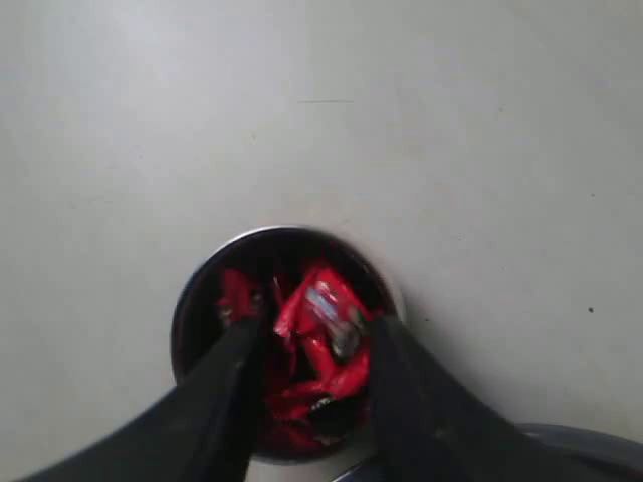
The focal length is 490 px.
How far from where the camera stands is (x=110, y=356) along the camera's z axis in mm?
227

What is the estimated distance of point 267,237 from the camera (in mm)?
151

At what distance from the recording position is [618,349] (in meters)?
0.20

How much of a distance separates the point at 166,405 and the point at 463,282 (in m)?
0.16

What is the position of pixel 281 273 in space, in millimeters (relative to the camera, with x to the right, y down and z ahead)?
(-12, 17, 161)

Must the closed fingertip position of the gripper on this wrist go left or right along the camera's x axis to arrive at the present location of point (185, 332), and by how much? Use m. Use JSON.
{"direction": "left", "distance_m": 0.039}

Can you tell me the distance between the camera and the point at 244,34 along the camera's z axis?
239 mm

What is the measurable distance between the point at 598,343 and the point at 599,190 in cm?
6.3

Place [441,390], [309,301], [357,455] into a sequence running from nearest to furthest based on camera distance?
[441,390], [309,301], [357,455]

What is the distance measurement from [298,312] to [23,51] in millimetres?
209

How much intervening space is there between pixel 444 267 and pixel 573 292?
0.05 meters

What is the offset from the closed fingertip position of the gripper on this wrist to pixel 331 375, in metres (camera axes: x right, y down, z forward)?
(0.004, 0.015, 0.031)

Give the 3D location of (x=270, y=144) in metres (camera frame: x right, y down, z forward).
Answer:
(-0.023, -0.036, 0.230)

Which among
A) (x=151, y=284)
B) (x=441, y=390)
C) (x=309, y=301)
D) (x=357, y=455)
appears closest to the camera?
(x=441, y=390)

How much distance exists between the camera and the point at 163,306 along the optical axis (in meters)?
0.23

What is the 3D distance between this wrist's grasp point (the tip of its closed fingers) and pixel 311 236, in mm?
40

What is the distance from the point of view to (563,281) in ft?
0.68

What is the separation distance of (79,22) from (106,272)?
12.7 centimetres

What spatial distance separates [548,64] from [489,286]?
101 millimetres

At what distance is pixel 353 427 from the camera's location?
14.3cm

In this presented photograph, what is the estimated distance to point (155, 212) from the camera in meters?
0.23

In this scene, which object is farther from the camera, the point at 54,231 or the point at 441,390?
the point at 54,231

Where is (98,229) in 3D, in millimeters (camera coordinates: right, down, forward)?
(-105, 4, 236)

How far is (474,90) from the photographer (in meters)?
0.22

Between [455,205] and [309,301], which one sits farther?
[455,205]

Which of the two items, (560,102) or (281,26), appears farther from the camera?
(281,26)

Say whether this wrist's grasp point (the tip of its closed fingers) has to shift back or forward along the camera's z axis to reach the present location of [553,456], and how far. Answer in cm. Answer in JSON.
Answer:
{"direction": "back", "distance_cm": 5.4}
